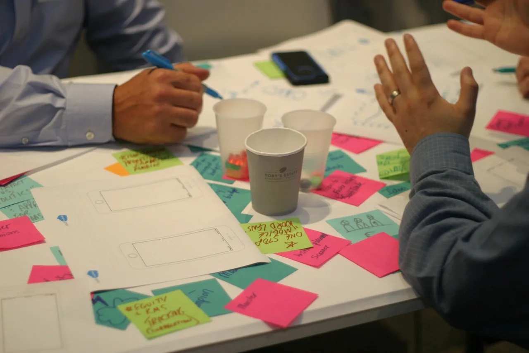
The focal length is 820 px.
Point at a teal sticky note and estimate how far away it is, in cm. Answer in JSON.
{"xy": [255, 273], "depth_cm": 89.5}
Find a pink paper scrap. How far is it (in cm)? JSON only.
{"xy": [272, 302], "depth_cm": 85.4}
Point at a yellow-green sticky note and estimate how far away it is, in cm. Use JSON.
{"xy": [164, 313], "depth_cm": 83.7}
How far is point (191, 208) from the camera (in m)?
0.999
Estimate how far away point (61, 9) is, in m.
1.304
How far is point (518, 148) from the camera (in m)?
1.162
